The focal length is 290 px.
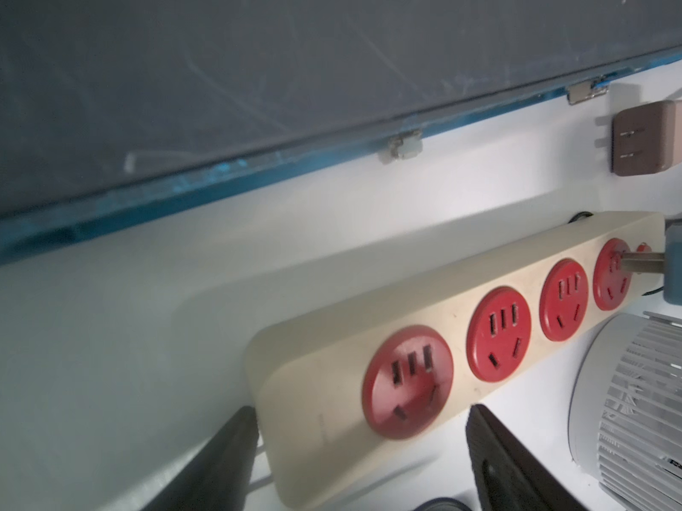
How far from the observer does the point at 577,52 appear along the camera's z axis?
0.303ft

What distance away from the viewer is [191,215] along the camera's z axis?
9.2 cm

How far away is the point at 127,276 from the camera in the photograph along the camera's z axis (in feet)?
0.286

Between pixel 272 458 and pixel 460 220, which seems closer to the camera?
pixel 272 458

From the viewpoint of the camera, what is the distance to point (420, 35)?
0.221 ft

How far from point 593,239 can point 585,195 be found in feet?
0.206

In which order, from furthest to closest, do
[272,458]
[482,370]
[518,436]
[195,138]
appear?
1. [518,436]
2. [482,370]
3. [272,458]
4. [195,138]

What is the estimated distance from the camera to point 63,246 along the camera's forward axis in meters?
0.080

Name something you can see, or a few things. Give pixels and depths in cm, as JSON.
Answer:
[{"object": "pink plug adapter", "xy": [646, 137], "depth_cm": 16.9}]

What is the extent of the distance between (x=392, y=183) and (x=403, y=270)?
36mm

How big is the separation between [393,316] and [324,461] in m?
0.046

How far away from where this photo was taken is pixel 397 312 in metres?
0.097

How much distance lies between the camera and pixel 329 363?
85 millimetres

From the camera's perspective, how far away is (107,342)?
87 millimetres

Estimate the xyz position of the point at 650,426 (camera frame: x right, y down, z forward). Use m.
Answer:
(0.213, 0.110, 0.181)

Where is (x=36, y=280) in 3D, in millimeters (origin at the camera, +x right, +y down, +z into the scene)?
(-78, 6, 80)

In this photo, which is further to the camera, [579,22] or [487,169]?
[487,169]

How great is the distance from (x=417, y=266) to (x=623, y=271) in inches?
4.87
